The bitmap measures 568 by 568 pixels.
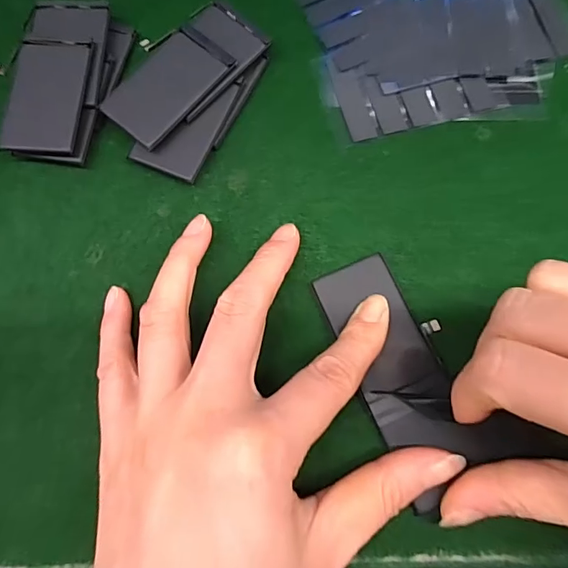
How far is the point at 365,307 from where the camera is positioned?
189mm

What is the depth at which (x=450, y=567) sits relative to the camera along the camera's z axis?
0.601 feet

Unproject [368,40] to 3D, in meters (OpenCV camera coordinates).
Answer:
(0.042, -0.122, 0.217)

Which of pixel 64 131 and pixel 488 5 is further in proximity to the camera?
pixel 488 5

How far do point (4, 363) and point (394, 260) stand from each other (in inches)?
6.55

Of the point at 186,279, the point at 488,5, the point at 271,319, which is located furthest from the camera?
the point at 488,5

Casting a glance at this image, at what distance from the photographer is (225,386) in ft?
0.51

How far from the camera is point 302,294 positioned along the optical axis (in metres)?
0.20

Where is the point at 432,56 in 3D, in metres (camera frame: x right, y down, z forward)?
(0.073, -0.113, 0.216)

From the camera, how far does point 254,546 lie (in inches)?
5.45

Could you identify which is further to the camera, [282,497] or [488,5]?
[488,5]

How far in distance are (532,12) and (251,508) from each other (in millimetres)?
258

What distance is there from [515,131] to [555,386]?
137 millimetres

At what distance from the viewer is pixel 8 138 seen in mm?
193

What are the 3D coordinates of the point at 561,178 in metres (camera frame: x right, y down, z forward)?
(0.128, -0.050, 0.212)

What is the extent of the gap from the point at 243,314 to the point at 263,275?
1.8 cm

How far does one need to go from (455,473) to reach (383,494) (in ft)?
0.09

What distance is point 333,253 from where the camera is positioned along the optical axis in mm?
203

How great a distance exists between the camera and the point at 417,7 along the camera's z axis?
22.1cm

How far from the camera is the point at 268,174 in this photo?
20.7 centimetres

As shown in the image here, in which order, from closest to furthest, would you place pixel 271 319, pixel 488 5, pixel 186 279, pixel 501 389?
pixel 501 389
pixel 186 279
pixel 271 319
pixel 488 5

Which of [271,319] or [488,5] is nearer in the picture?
[271,319]

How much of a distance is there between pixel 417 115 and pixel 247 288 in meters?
0.12
